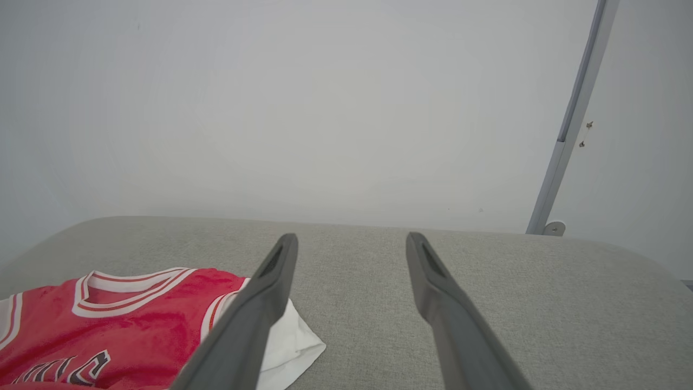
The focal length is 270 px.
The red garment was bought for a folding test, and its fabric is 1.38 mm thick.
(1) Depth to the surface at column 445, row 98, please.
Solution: roughly 48.9 centimetres
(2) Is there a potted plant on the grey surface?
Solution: No, there is no potted plant on it.
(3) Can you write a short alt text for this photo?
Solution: A robot gripper reaches over a grey surface where a red and white jersey lies next to a piece of white fabric.
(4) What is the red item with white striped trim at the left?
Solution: It is a sports-style jersey with lettering on the front.
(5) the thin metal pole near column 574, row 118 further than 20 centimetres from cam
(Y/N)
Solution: Y
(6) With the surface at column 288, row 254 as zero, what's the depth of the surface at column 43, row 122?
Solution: roughly 53.4 centimetres
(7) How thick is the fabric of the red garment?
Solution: 1.38 mm
